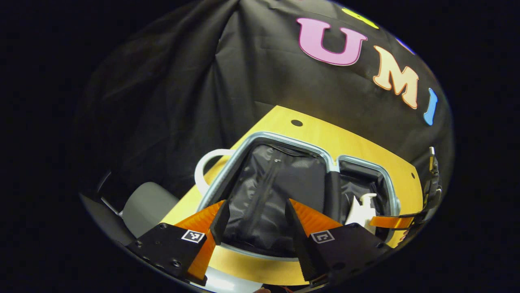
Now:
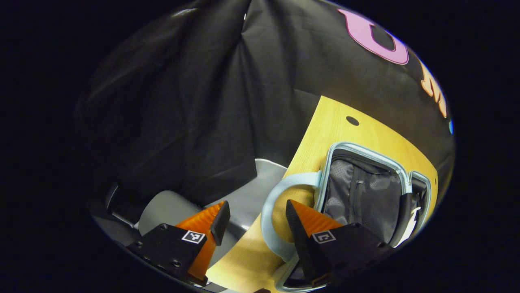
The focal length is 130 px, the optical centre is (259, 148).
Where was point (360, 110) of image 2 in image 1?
[311, 114]
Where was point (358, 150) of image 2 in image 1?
[276, 137]
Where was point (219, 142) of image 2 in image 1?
[194, 144]
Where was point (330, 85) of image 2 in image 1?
[282, 95]
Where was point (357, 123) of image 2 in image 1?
[301, 125]
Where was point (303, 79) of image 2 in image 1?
[261, 93]
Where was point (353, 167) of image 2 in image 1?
[273, 150]
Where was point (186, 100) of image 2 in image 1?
[170, 110]
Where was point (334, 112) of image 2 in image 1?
[280, 117]
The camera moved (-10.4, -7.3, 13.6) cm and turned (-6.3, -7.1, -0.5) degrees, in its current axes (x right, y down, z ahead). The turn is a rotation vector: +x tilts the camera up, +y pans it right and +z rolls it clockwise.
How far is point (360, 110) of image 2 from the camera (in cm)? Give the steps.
Same point in image 1: (311, 114)
Lens distortion: too large to triangulate
Estimated depth ≈ 44.3 cm
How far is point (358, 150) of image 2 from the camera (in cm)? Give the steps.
Same point in image 1: (276, 137)
Lens distortion: too large to triangulate
Estimated depth ≈ 20.1 cm
